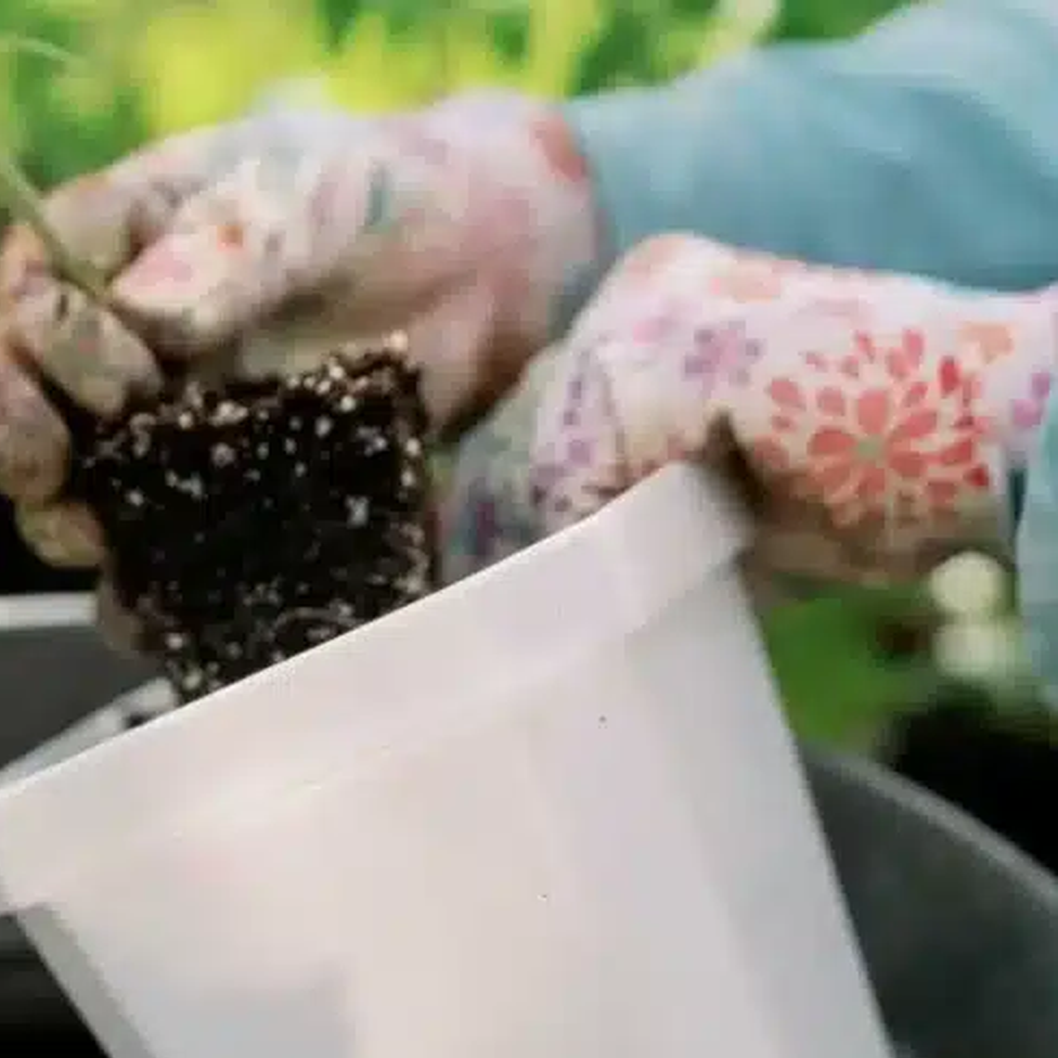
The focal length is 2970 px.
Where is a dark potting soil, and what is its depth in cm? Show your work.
Position in the image: (263, 512)
Endpoints: (120, 586), (423, 434)
Apparent size = sqrt((423 - 120)**2 + (586 - 434)**2) = 339 px
Physical size ~ 6.8 cm
Distance from the camera = focal length * physical size / apparent size = 2970 * 6.8 / 339 = 59.6 cm
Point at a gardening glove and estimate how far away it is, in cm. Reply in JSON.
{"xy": [278, 276], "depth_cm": 62.0}
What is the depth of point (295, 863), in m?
0.545
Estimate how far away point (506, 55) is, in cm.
73.0
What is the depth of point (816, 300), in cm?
58.5
